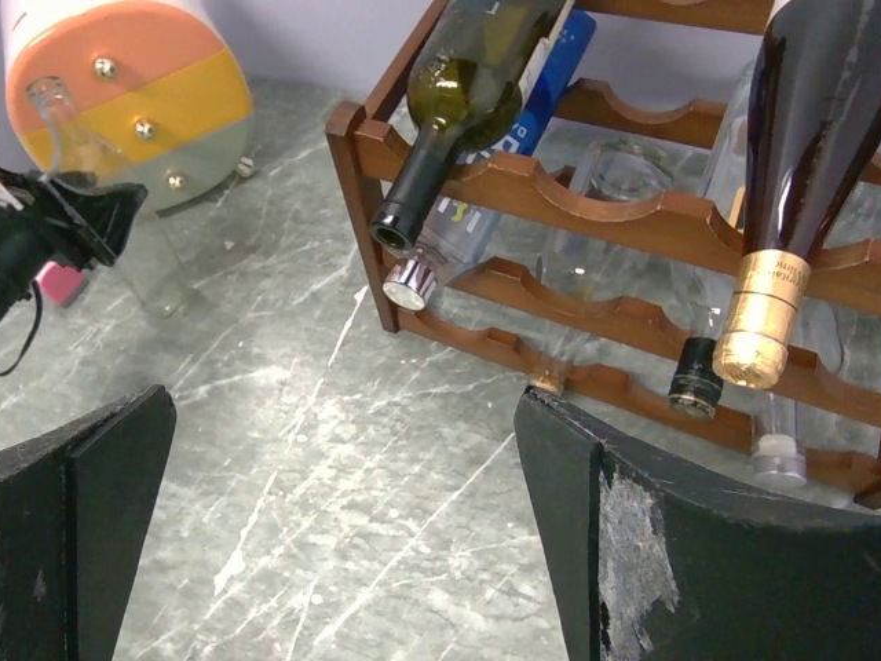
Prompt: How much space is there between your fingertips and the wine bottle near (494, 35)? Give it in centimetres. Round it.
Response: 30 cm.

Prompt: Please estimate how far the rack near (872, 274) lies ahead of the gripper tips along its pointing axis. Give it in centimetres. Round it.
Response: 12 cm.

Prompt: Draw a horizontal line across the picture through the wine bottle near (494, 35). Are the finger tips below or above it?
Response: Below.

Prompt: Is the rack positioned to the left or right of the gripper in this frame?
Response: Right.

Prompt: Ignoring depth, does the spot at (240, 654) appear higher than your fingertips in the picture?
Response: No.

